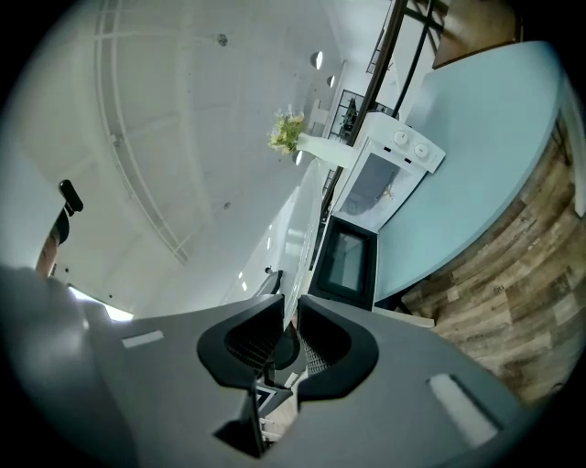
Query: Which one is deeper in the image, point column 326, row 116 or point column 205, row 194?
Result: Point column 326, row 116
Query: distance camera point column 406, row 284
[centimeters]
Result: Approximately 32 centimeters
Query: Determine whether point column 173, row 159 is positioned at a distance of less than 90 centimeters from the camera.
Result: No
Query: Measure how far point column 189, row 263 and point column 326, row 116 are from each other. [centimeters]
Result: Approximately 722 centimeters
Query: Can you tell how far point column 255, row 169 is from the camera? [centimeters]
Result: Approximately 380 centimeters
